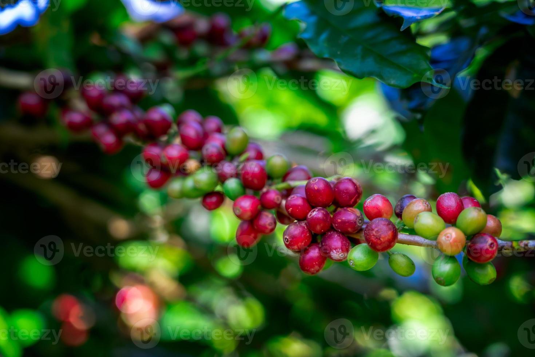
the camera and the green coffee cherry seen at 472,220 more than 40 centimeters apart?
No
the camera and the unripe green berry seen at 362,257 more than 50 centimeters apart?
No
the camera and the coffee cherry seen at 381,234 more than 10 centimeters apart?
Yes
